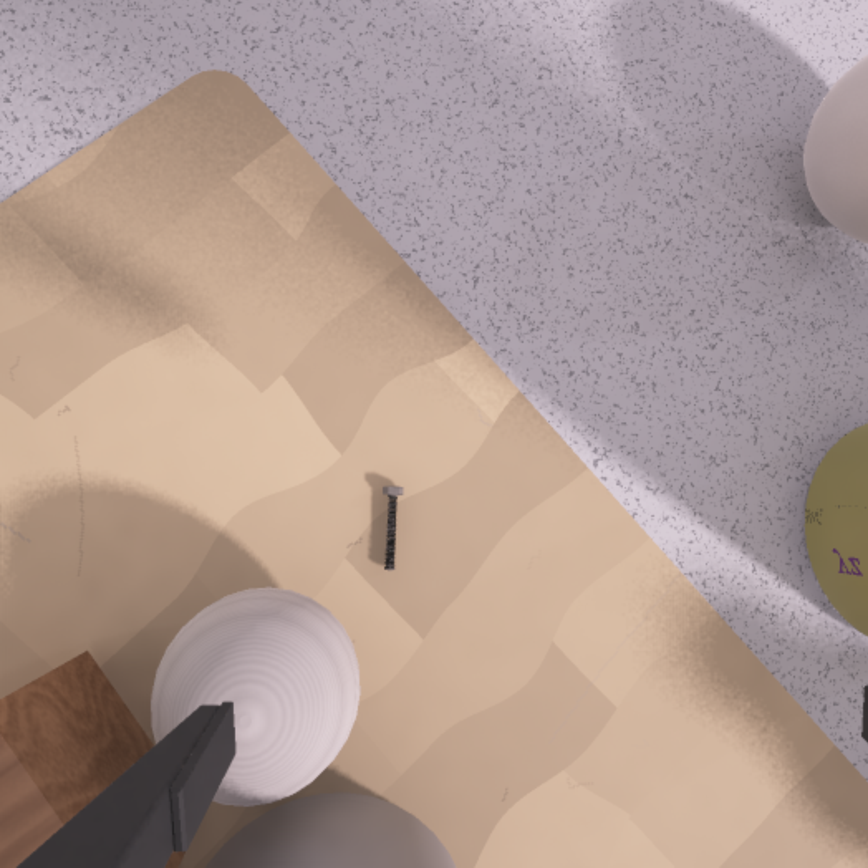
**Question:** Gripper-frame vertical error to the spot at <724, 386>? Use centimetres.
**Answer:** Up 3.7 cm.

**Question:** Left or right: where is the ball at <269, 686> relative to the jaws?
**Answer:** Left.

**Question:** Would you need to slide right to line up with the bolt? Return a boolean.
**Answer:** False

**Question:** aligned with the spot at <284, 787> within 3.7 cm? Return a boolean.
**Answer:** False

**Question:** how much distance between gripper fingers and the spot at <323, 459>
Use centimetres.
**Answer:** 9.9 cm.

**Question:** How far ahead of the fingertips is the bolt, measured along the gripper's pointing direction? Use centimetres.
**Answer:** 7.9 cm.

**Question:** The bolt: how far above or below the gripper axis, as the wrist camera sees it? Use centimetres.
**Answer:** Up 0.5 cm.

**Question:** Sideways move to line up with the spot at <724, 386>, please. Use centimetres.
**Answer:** Right 6.6 cm.

